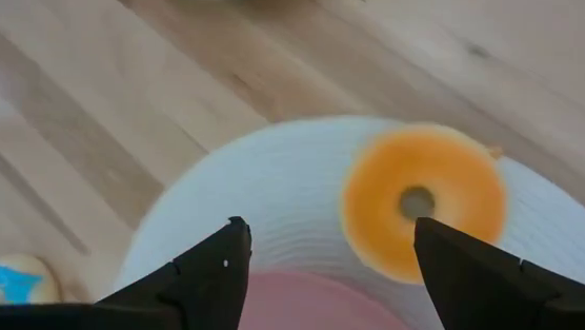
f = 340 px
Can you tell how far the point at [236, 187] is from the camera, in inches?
9.1
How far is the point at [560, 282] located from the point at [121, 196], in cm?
27.7
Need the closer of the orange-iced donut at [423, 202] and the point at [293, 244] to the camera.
orange-iced donut at [423, 202]
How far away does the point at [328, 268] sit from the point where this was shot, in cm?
21.0
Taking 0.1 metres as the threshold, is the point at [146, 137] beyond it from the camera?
yes
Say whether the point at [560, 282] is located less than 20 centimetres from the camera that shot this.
yes
